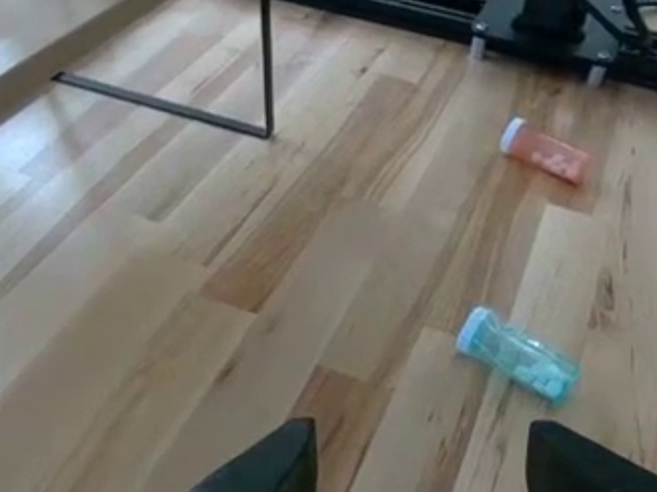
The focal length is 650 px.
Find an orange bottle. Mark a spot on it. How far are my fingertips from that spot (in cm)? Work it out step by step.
Where the fingertips would meet: pixel (435, 452), depth ≈ 11.0 cm
Orange bottle: pixel (527, 145), depth ≈ 47.1 cm
Forward = object depth − fingertip depth = 47.1 − 11.0 = 36.1 cm
Right of the fingertips ≈ 10.1 cm
Down from the fingertips ≈ -16.1 cm
Straight-line distance = √(forward² + right² + down²) = √(36.1² + 10.1² + (-16.1)²) = 40.8 cm
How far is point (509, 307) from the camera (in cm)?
37.9
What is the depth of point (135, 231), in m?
0.398
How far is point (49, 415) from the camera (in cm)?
31.2
